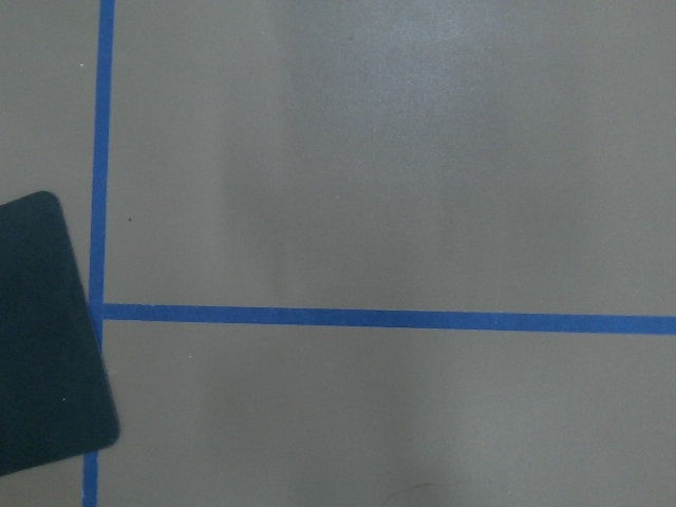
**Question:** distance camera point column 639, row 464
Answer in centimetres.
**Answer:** roughly 26.6 centimeters

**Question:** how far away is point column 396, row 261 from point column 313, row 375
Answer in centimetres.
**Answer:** roughly 8.3 centimeters

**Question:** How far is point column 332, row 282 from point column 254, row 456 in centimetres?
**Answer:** roughly 11.4 centimeters

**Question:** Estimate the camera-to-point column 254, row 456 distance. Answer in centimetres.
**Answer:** roughly 28.9 centimeters

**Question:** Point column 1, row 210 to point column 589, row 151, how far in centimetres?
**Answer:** roughly 35.9 centimeters

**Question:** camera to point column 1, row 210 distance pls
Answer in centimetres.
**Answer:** roughly 31.0 centimeters

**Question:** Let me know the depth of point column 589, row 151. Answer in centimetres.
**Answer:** roughly 27.3 centimeters

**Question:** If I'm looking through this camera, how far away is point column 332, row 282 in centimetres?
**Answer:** roughly 28.7 centimeters

